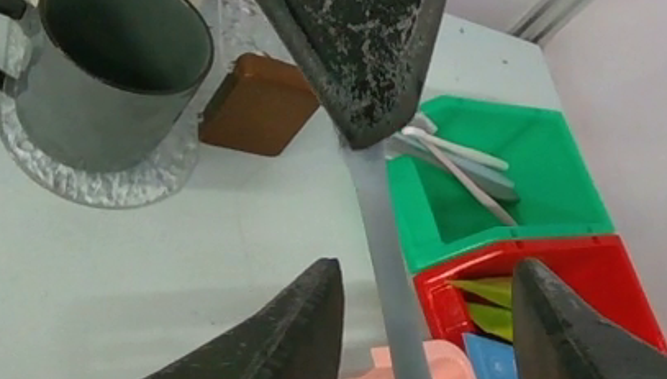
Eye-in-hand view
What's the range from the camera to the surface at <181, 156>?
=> Roughly 18.7 inches from the viewpoint.
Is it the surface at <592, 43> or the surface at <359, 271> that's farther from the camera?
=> That's the surface at <592, 43>.
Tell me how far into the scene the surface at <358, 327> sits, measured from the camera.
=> It's roughly 18.7 inches from the lens.
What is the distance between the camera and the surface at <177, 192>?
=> That's 18.2 inches.
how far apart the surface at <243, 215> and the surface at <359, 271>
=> Straight line: 3.6 inches.
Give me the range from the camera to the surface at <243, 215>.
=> Its depth is about 18.8 inches.
